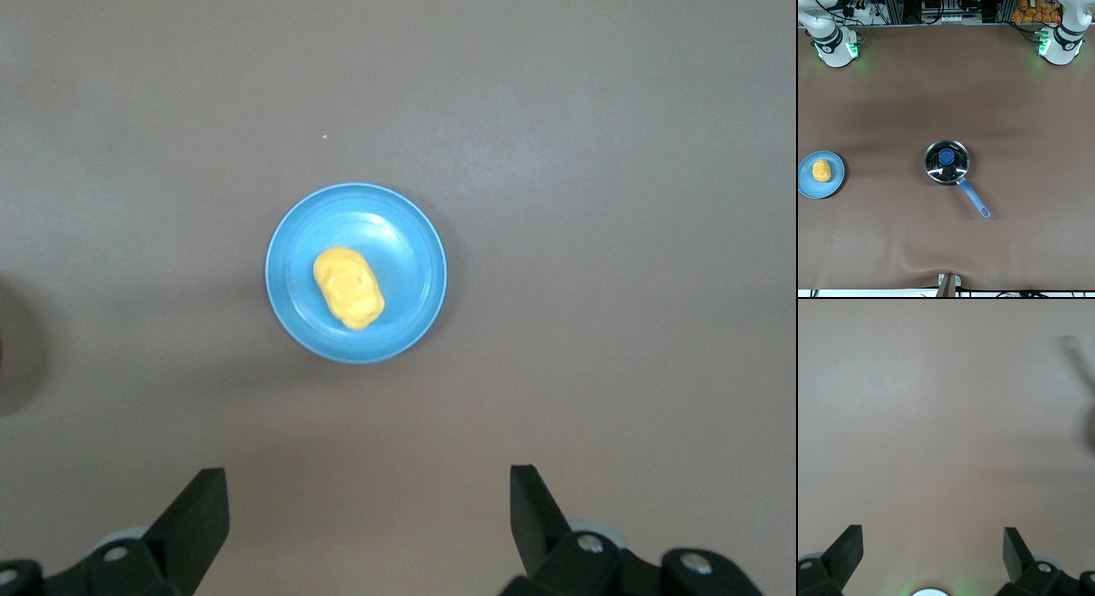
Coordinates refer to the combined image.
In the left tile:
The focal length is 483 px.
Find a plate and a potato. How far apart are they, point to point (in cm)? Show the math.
Plate: at (403, 267), depth ≈ 53.7 cm
Potato: at (346, 287), depth ≈ 50.7 cm
Offset in the image plane ≈ 6.4 cm
Depth offset = 53.7 − 50.7 = 3.0 cm
Straight-line distance = √(offset in the image plane² + depth offset²) = √(6.4² + 3.0²) = 7.1 cm
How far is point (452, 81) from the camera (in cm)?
50.8
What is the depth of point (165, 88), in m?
0.511
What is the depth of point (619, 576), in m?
0.096
